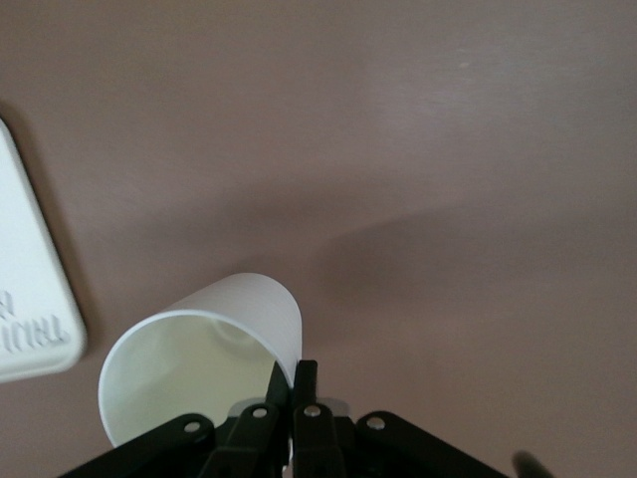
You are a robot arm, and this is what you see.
> Check which of the small cream-white handleless tumbler @ (200,359) and the point at (383,277) is farther from the camera.
The point at (383,277).
> Check which of the point at (76,237) and the point at (163,390) is farther from the camera.
The point at (76,237).
> what depth is the point at (154,95) at
27.1 centimeters.
> The point at (419,319) — depth?
28.5 centimeters.
> how far is the point at (163,390) from the small cream-white handleless tumbler @ (200,359) in real life
2.7 centimeters.
